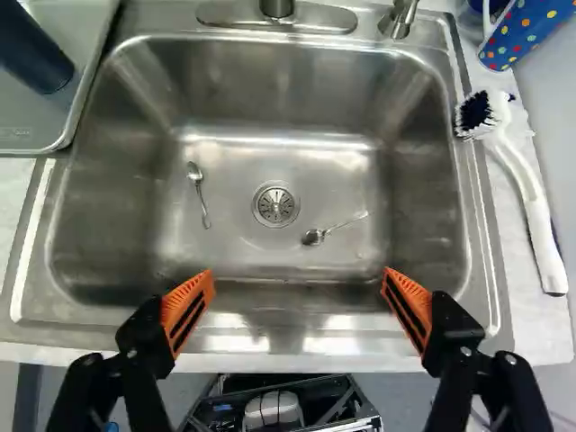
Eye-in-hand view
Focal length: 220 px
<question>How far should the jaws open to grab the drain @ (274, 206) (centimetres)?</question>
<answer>10.2 centimetres</answer>
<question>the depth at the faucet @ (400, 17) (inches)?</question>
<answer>12.7 inches</answer>
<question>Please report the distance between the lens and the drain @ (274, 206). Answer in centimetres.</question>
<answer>49.1 centimetres</answer>
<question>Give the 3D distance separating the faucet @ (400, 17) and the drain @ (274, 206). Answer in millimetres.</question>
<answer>387 millimetres</answer>
